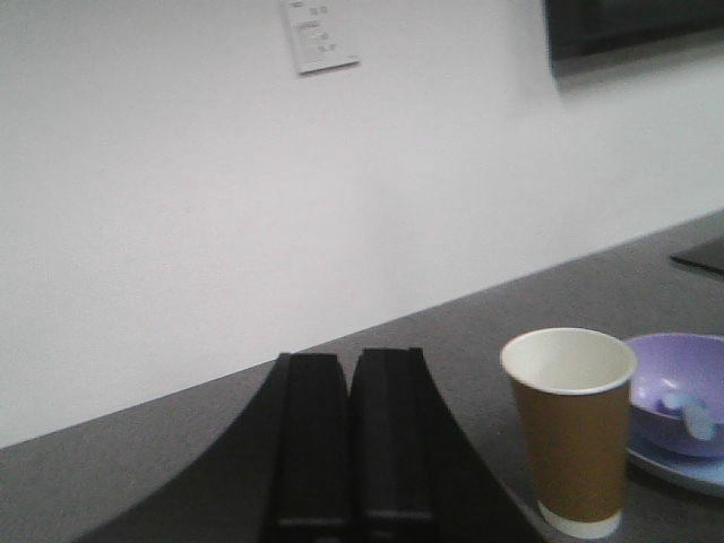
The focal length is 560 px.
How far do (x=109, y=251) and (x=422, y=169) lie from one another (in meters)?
0.421

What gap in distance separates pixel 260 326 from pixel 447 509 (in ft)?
2.253

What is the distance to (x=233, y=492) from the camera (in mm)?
73

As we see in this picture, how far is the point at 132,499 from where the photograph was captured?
0.543m

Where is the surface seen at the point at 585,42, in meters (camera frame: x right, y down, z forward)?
(0.319, -0.277, 0.755)

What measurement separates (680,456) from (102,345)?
60.7 centimetres

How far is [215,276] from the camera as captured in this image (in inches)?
27.97

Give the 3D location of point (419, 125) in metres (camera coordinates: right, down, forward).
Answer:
(0.099, -0.170, 0.771)

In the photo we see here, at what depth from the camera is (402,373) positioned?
106 millimetres

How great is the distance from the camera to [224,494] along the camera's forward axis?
73 mm

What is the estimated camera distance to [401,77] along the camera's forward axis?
2.459 feet

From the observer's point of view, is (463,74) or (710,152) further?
(710,152)

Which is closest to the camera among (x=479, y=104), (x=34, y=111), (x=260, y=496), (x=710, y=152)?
(x=260, y=496)

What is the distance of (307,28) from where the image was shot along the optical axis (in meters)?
0.690

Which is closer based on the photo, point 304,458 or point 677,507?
point 304,458

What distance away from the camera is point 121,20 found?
62.0cm

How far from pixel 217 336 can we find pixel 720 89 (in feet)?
3.040

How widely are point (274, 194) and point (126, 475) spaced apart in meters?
0.357

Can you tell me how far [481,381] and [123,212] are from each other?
0.452 meters

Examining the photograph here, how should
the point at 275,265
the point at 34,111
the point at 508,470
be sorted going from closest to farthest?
the point at 508,470
the point at 34,111
the point at 275,265

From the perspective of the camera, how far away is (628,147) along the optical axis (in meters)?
0.914

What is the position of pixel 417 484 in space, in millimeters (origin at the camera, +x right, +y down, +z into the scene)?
(10, 33, 80)

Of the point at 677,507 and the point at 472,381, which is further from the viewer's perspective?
the point at 472,381
